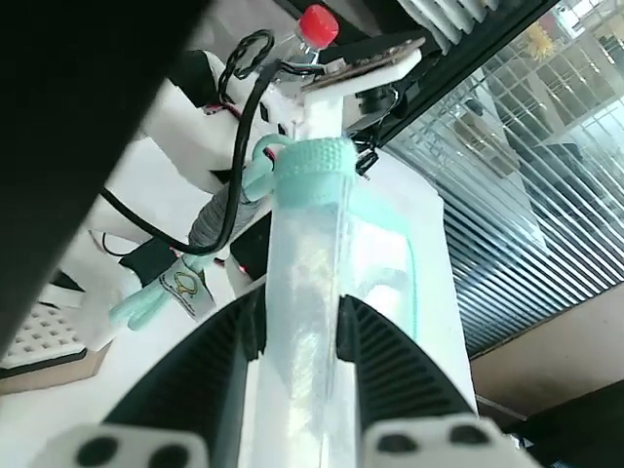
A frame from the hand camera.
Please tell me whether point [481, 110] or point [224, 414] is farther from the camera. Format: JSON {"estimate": "point [481, 110]"}
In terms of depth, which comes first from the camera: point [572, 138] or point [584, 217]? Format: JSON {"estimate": "point [572, 138]"}
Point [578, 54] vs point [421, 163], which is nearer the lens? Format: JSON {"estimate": "point [578, 54]"}
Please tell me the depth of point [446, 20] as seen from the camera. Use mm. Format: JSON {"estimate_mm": 701}
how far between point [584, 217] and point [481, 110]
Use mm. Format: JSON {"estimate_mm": 389}
